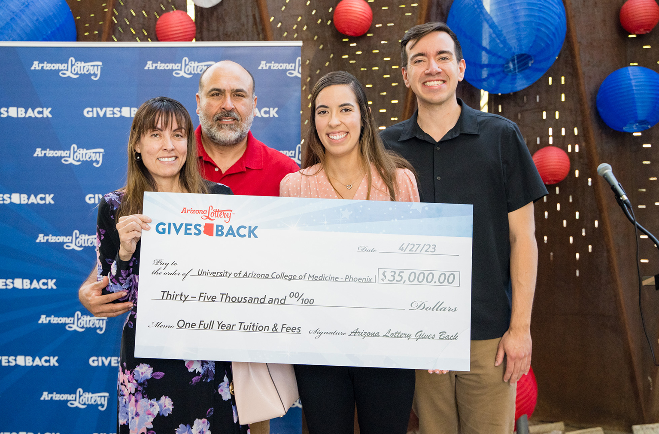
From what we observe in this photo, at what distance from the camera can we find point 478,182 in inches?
64.5

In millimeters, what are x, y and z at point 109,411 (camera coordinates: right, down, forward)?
(-1235, 1092, 2324)

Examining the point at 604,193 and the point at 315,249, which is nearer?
the point at 315,249

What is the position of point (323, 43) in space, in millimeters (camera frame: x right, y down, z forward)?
(-50, -1332, 3222)

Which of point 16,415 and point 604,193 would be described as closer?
point 16,415

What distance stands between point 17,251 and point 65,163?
1.83 feet

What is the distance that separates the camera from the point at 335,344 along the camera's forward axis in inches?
55.4

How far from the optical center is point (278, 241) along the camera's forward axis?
1.43 meters

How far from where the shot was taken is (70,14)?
2.87m

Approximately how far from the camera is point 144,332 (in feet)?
4.57

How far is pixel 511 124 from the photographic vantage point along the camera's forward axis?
170 cm

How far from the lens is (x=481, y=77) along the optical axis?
8.96ft

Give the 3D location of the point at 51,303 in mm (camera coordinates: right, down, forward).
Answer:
(-1562, 486, 2330)

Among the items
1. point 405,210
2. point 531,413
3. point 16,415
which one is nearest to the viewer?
point 405,210

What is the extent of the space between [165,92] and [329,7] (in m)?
1.54

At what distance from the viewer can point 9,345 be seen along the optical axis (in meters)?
2.32

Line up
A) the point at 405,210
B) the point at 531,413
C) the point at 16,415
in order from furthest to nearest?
the point at 531,413 → the point at 16,415 → the point at 405,210

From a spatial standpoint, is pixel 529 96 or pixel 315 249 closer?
pixel 315 249

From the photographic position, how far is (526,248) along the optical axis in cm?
162

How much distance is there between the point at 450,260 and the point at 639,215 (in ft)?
8.04

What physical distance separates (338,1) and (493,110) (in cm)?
144

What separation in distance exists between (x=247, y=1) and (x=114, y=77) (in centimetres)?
135

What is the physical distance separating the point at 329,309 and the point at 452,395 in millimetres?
722
